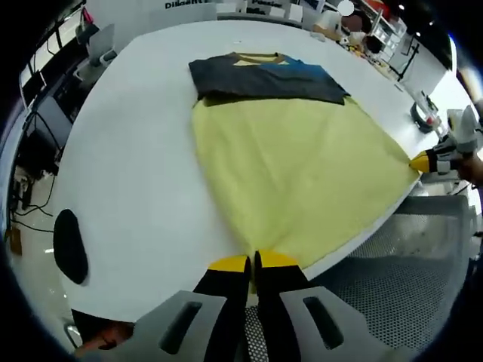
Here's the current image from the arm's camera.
(1) In this picture, how far from the camera is the tabletop at x=136, y=166? Use cm. Digits only.
Solution: 16.6
(2) How far is the dark template at x=264, y=76 from me, looking through this camera? Use cm. Digits only.
Solution: 25.9
(3) distance from camera to the surface at x=140, y=279? Use cm. Digits only.
Solution: 11.6
(4) Please tell me the depth of the surface at x=232, y=74 as seen from the camera. Use cm. Digits only.
Solution: 24.8
(5) Where along the depth axis is the surface at x=220, y=119, counting from the camera? Use cm. Digits only.
Solution: 19.4
